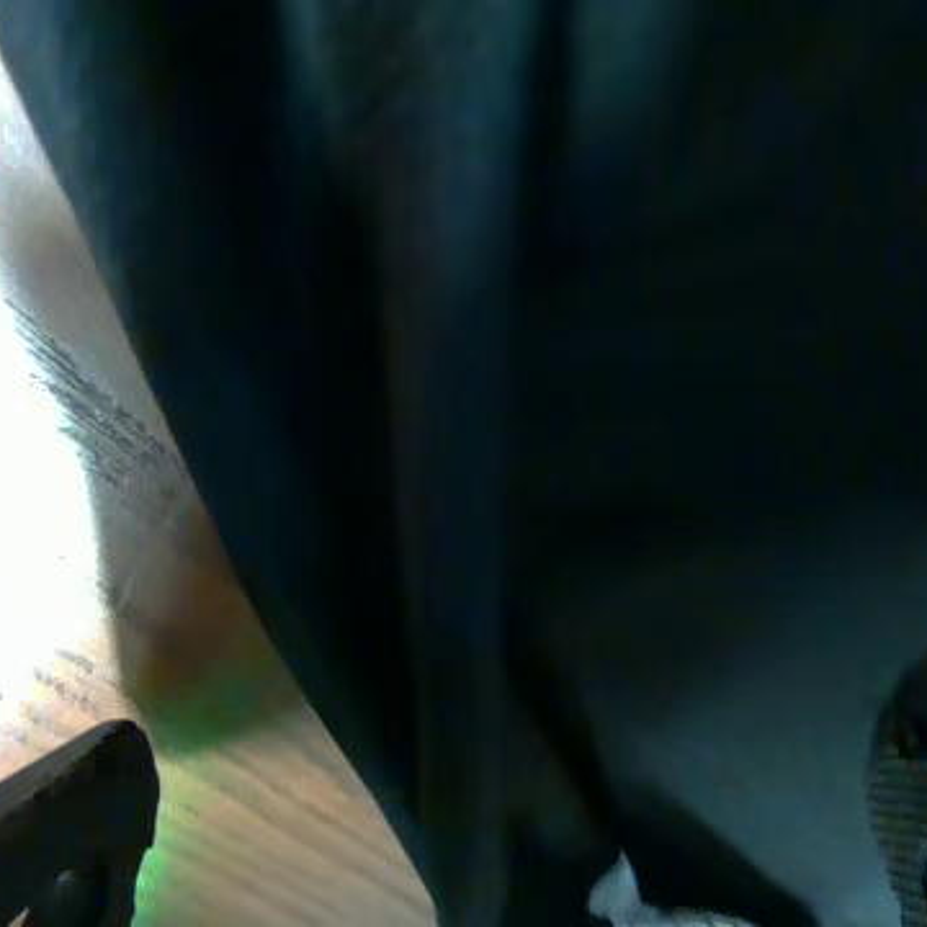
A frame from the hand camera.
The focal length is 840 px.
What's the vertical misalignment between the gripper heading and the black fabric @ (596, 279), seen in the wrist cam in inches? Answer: up by 2.2
